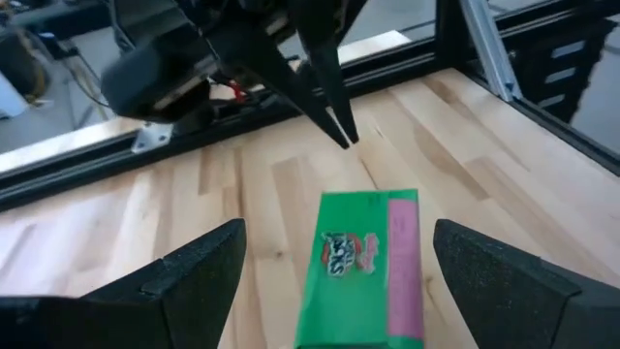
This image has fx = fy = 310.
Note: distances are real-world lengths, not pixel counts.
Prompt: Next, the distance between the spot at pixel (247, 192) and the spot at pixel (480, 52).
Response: About 12.4 in apart.

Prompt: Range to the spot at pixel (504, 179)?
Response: 10.8 in, roughly.

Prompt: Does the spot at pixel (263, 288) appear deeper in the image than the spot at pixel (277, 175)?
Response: no

